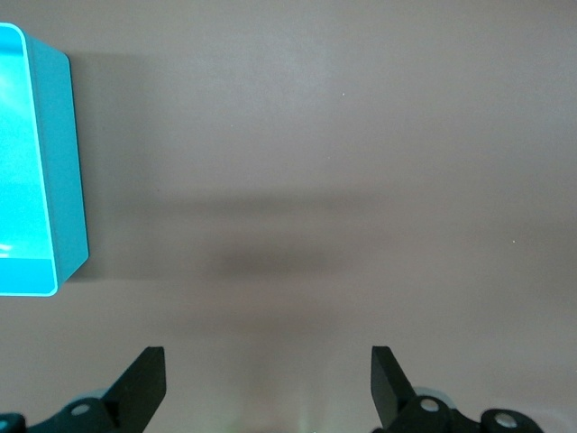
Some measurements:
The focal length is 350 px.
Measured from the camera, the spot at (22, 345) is 56.6 cm away.
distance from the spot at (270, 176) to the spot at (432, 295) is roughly 33.1 cm
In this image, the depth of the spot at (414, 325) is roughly 58.9 cm.
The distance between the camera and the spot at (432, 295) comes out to 57.6 cm.
